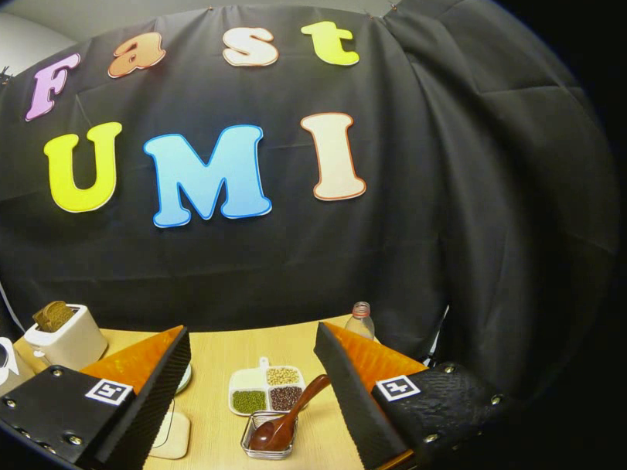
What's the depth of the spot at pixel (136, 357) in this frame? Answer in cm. 8.2 centimetres
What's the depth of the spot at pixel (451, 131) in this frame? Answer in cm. 70.3 centimetres
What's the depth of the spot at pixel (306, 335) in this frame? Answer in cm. 59.8 centimetres
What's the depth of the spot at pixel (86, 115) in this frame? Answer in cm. 45.6 centimetres
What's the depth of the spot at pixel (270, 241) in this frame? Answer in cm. 70.2 centimetres
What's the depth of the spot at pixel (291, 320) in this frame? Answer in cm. 75.1 centimetres
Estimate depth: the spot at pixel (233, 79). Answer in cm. 60.9 centimetres
